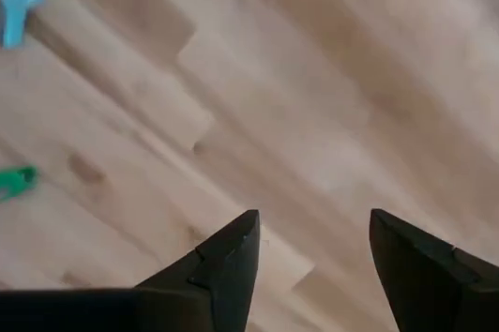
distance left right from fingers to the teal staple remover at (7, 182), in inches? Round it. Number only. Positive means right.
-9
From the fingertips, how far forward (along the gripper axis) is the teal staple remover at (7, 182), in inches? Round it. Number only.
5
